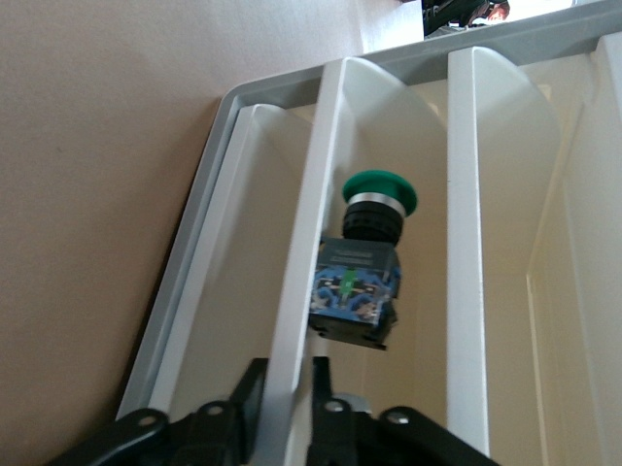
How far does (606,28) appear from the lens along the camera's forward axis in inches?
6.67

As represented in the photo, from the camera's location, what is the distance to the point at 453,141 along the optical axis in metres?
0.167

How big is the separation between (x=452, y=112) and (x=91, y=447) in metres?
0.183

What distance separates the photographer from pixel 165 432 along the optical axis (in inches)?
4.21

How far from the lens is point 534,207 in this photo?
0.959ft

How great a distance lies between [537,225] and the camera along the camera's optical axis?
0.315 metres

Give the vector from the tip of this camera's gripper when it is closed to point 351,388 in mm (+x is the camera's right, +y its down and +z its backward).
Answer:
(34, 33, -72)

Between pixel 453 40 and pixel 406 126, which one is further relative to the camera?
pixel 406 126

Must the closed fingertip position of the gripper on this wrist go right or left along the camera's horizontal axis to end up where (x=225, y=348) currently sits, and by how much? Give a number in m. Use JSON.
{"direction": "left", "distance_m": 0.036}

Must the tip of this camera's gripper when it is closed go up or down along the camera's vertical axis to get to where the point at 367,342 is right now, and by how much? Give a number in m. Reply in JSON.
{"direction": "up", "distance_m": 0.020}

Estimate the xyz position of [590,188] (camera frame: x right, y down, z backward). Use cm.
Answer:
(15.2, -2.7, -20.6)

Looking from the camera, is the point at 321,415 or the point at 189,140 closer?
the point at 321,415

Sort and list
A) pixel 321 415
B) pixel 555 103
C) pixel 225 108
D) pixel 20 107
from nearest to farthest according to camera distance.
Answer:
1. pixel 321 415
2. pixel 20 107
3. pixel 555 103
4. pixel 225 108

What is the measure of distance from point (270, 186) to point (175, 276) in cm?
8.5

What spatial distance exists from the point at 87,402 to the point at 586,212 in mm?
279

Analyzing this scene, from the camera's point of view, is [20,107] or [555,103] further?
[555,103]

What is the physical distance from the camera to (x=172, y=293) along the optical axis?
0.189 metres

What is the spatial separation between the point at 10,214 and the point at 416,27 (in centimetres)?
114.9

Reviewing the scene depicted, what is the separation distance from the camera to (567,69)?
0.187 meters

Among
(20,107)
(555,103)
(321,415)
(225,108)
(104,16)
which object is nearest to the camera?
(321,415)

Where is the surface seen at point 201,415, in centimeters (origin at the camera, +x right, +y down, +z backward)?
(-3.4, 5.4, -11.3)

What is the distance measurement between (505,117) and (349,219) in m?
0.119

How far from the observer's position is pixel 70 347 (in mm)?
158

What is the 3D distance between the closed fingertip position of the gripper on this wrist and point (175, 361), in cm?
5.6

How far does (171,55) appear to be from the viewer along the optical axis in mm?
211

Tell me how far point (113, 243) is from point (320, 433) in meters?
0.133

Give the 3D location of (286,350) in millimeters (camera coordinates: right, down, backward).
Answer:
(-11, 43, -143)
